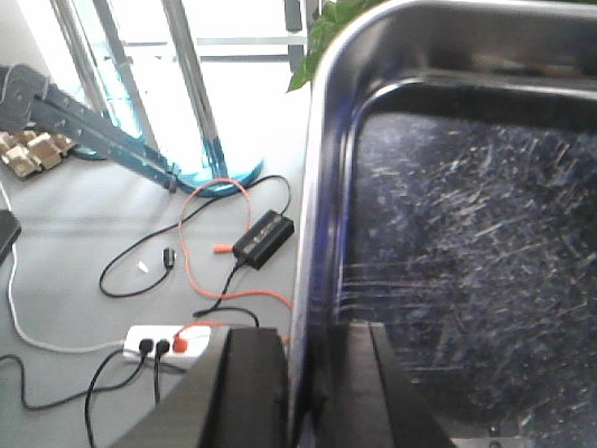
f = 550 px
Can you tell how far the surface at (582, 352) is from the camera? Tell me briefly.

Maybe 17.7 centimetres.

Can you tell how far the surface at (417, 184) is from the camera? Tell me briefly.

Maybe 19.7 centimetres.

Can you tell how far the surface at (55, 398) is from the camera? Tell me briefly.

Maybe 123.4 centimetres.

